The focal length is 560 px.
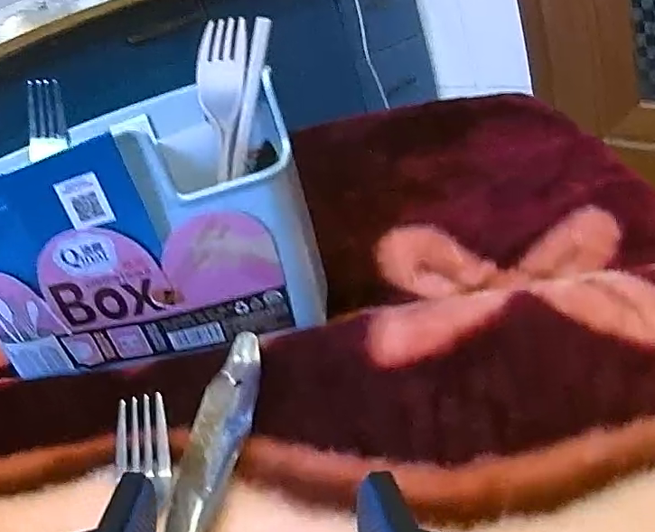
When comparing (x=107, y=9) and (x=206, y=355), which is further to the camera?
(x=107, y=9)

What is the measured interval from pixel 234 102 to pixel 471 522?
0.679 ft

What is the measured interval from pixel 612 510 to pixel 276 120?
20.6cm

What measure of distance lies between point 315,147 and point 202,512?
36.6 cm

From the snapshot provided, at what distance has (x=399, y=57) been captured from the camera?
1.39m

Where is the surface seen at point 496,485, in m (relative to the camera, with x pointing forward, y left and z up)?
(0.159, -0.055, -0.067)

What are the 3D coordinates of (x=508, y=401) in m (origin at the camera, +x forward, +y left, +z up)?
(0.188, -0.066, -0.047)

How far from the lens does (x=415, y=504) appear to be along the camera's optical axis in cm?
16.0

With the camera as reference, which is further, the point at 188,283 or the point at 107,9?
the point at 107,9

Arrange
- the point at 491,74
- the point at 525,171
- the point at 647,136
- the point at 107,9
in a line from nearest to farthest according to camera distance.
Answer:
the point at 525,171 < the point at 107,9 < the point at 647,136 < the point at 491,74

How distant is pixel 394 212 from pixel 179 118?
5.52 inches

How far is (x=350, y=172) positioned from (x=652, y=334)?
263 millimetres

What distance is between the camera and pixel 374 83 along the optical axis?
1304 mm

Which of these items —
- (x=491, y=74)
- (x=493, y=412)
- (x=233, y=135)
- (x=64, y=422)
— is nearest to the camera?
(x=493, y=412)

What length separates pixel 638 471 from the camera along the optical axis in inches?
5.80

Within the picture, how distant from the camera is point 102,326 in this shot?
25.1 centimetres

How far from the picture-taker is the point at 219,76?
255mm

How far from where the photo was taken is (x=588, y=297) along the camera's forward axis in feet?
0.73

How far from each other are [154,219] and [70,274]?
5.0 centimetres

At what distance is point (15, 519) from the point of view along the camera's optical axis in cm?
18.3

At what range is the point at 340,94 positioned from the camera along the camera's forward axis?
3.942 feet

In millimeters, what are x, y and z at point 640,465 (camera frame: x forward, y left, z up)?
(149, -103, -59)

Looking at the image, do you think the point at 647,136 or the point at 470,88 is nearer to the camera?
the point at 647,136
